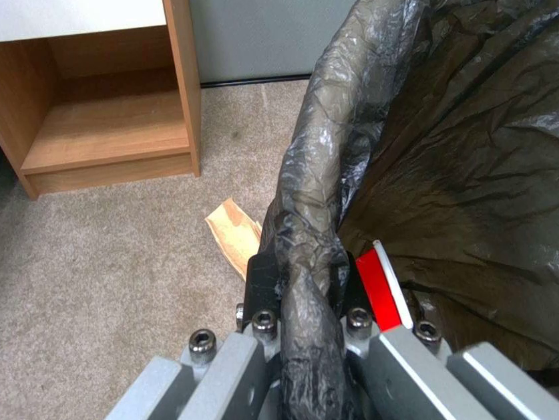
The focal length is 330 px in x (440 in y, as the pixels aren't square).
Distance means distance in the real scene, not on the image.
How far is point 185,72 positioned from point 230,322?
38.7 cm

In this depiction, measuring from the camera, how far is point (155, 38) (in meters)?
0.872

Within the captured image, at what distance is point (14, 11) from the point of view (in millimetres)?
524

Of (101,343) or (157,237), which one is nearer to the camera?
(101,343)

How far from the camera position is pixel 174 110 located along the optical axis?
0.802 metres

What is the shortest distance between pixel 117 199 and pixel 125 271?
165mm

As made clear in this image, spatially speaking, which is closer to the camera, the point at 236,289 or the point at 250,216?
the point at 236,289

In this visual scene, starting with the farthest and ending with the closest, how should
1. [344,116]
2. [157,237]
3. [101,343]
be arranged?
[157,237] → [101,343] → [344,116]

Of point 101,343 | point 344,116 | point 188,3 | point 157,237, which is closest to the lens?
point 344,116

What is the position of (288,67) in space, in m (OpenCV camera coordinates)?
(0.026, -0.318, 0.977)

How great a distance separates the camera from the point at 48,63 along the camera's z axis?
32.08 inches

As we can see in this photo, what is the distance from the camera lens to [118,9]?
55.1 cm

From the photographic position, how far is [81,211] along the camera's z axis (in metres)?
0.703

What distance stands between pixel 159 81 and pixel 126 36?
0.395 feet

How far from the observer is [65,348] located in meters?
0.534

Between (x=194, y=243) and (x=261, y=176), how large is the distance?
0.205 meters

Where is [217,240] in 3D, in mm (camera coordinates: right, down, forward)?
(-120, 44, 623)

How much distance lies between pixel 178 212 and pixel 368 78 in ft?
2.017

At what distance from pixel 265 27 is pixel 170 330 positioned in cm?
65.4

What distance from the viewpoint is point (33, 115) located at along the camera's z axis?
73.7cm

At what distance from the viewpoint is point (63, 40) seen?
82.8cm

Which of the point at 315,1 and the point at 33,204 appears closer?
the point at 33,204

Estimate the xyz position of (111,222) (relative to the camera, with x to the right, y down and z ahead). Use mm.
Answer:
(-363, 20, 687)
